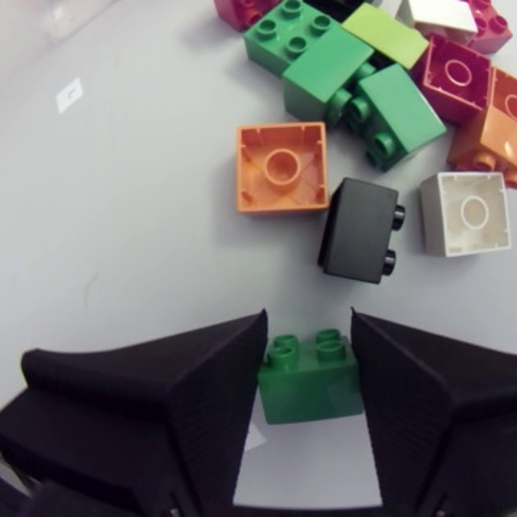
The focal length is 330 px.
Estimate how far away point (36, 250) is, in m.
0.128
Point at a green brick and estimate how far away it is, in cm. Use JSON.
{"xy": [310, 382], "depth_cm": 9.4}
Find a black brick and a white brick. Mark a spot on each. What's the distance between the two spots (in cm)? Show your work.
Black brick: pixel (358, 229), depth ~ 10.3 cm
White brick: pixel (466, 213), depth ~ 11.6 cm
Offset across the image ~ 4.6 cm
Depth offset = 11.6 - 10.3 = 1.3 cm
Distance = sqrt(offset across the image**2 + depth offset**2) = sqrt(4.6**2 + 1.3**2) = 4.8 cm
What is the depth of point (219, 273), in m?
0.132
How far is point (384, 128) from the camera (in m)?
0.109
